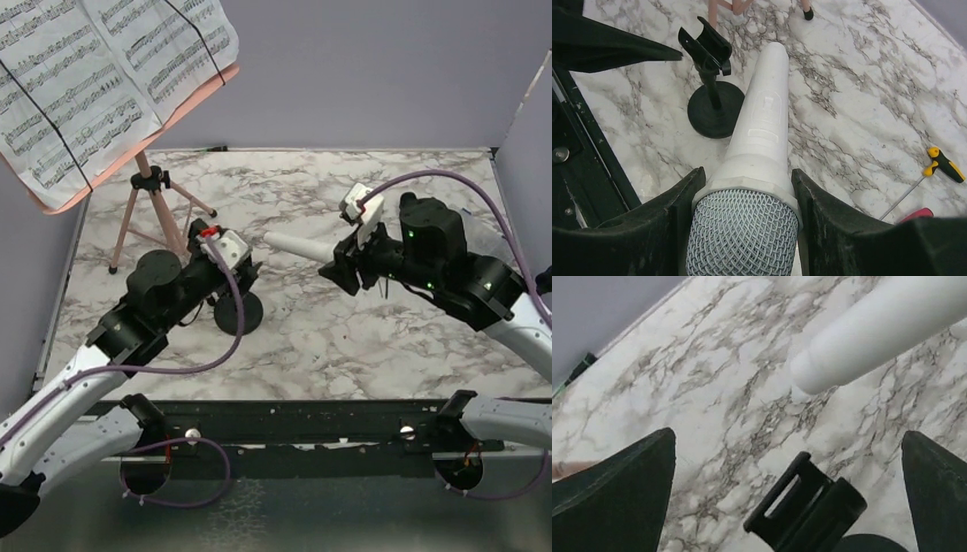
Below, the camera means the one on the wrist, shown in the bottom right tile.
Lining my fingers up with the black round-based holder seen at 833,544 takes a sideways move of 19 millimeters right.
